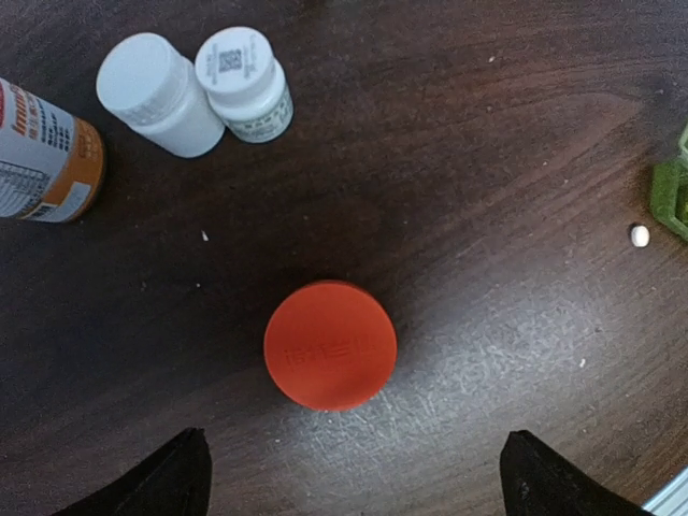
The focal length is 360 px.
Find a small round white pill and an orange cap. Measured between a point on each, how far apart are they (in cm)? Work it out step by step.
Small round white pill: pixel (639, 233), depth ≈ 15.4 cm
Orange cap: pixel (330, 338), depth ≈ 13.5 cm
Offset in the image plane ≈ 17.0 cm
Depth offset = 15.4 - 13.5 = 1.9 cm
Distance = √(offset in the image plane² + depth offset²) = √(17.0² + 1.9²) = 17.1 cm
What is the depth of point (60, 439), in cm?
15.0
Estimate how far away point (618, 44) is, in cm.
15.4
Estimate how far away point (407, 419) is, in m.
0.16
